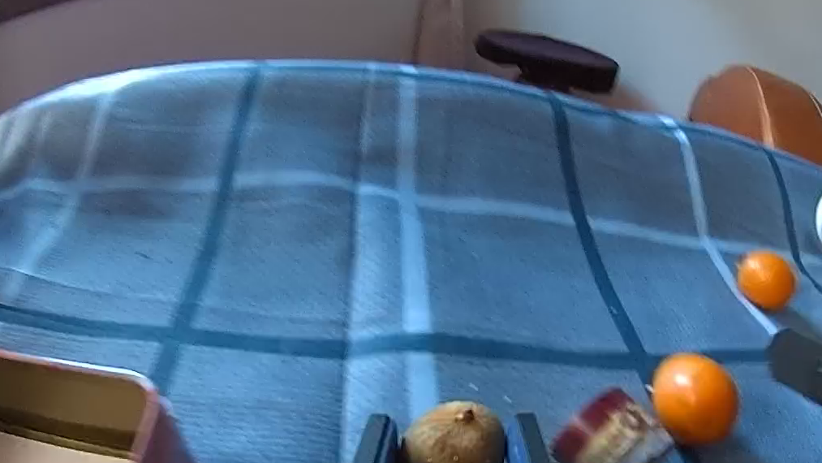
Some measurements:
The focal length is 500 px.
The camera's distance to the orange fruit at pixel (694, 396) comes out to 6.6 in.
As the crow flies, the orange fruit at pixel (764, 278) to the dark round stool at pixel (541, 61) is 68.1 in.
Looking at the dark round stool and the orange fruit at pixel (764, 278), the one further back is the dark round stool.
